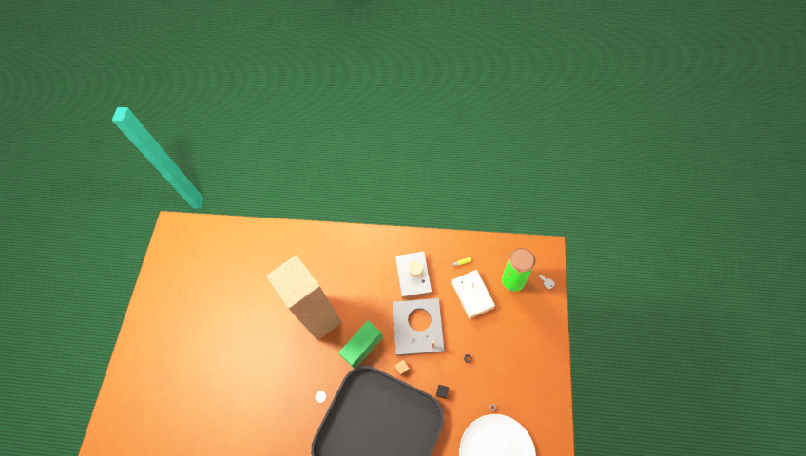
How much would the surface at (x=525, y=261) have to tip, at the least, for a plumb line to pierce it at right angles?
About 0°
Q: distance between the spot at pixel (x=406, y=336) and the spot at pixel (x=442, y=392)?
About 14.1 cm
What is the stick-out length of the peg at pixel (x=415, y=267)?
About 2.0 cm
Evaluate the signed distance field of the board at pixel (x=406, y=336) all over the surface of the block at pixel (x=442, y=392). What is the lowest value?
About 6.9 cm
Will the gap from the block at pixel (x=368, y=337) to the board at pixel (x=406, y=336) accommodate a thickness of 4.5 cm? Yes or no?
No
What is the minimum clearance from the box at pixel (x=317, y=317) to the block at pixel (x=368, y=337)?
About 5.4 cm
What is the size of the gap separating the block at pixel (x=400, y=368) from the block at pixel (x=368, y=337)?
About 6.4 cm
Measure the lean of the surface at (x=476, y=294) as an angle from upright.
About 90°
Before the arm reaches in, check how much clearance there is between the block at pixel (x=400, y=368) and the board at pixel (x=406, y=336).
About 1.4 cm
